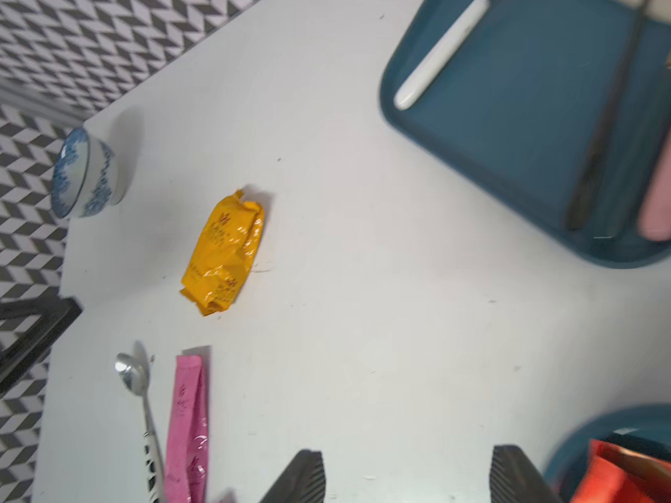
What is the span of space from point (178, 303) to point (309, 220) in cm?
18.9

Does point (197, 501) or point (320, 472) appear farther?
point (197, 501)

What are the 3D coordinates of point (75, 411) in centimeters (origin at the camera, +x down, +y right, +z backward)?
(20.1, -34.4, -50.2)

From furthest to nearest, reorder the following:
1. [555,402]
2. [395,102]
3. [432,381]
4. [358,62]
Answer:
[358,62] → [395,102] → [432,381] → [555,402]

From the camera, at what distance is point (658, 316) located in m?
0.15

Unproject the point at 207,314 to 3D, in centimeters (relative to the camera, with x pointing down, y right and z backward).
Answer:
(5.5, -11.7, -33.9)

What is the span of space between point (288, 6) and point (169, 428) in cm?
40.6

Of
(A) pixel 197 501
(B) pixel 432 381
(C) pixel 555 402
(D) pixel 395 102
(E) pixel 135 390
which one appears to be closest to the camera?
(C) pixel 555 402

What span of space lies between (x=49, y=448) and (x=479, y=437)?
61.4 centimetres

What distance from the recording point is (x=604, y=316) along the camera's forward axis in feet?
0.54

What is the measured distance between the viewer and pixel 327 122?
298 millimetres

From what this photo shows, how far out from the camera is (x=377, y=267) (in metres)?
0.25

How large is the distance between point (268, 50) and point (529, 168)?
285 millimetres

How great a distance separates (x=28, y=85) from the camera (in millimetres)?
615

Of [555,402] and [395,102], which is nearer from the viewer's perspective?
[555,402]

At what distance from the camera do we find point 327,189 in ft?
0.95

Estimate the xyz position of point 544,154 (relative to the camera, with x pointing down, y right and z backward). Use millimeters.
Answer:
(-53, 123, -192)

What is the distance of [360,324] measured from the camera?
0.828 feet

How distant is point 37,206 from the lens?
64.8 centimetres

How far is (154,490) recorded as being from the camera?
36.3 cm

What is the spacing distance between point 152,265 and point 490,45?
0.41 meters

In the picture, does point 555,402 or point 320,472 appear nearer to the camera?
point 320,472

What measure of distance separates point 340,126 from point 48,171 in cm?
62.8
